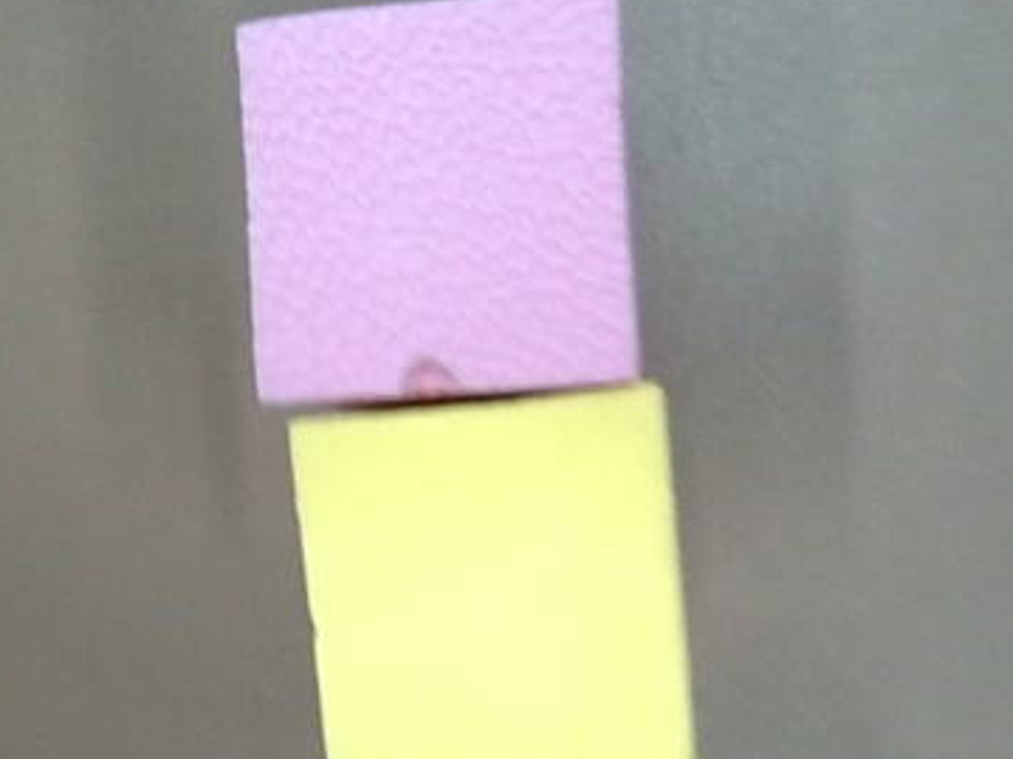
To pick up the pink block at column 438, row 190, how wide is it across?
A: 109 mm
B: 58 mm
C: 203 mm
B
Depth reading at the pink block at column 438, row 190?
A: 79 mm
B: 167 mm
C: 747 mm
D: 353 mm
B
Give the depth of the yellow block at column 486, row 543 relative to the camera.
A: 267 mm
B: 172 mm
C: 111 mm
B
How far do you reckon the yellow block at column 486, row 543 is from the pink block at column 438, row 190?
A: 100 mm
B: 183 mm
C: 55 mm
C
